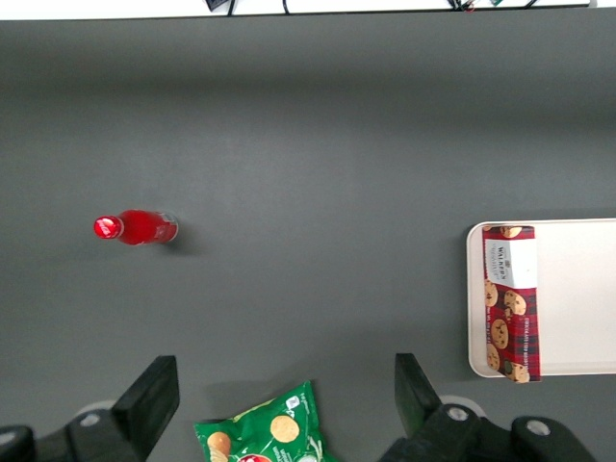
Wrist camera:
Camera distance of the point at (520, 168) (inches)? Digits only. 25.4
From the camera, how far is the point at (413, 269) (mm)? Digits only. 638
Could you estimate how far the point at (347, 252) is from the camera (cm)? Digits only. 63.8
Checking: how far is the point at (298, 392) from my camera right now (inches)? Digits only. 23.2
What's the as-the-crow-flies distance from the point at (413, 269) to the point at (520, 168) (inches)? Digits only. 10.1
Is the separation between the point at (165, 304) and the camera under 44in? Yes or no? yes
